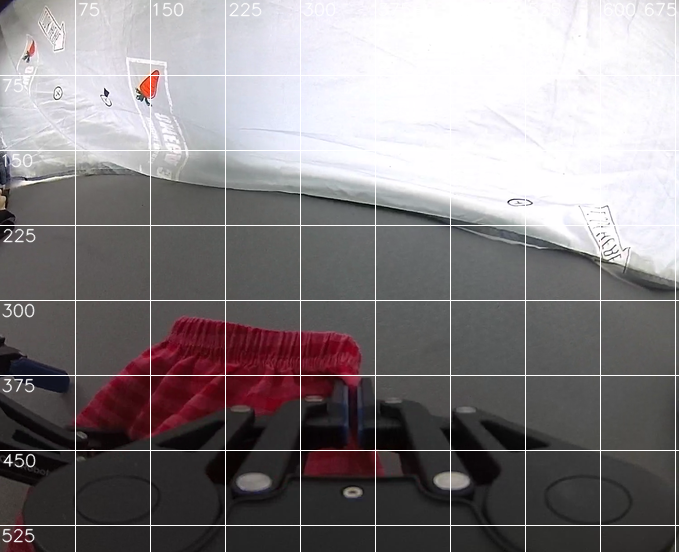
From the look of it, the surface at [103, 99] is 37 centimeters from the camera.
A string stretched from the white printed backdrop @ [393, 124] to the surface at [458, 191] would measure 10 centimeters.
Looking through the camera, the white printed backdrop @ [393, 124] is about 30 centimeters away.
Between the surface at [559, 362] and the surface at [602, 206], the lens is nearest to the surface at [559, 362].
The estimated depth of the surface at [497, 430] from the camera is 7 centimeters.
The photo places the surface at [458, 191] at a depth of 34 centimeters.
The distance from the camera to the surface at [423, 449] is 6 centimeters.
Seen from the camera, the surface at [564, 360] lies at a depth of 23 centimeters.
